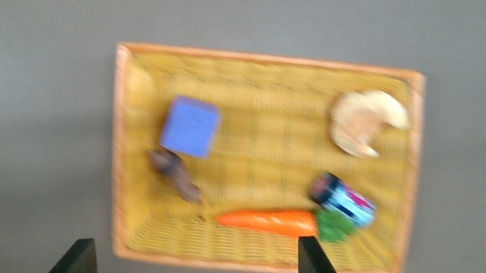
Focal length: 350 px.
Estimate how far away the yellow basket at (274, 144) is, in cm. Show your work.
Physical size ≈ 39.8 cm
Opposite edges: (114, 150), (417, 177)
Apparent size = √((417 − 114)² + (177 − 150)²) = 304 px
Depth = focal length × physical size / apparent size = 350 × 39.8 / 304 = 45.8 cm
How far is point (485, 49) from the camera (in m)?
0.502
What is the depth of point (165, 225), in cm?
50.0
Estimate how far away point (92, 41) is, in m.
0.496
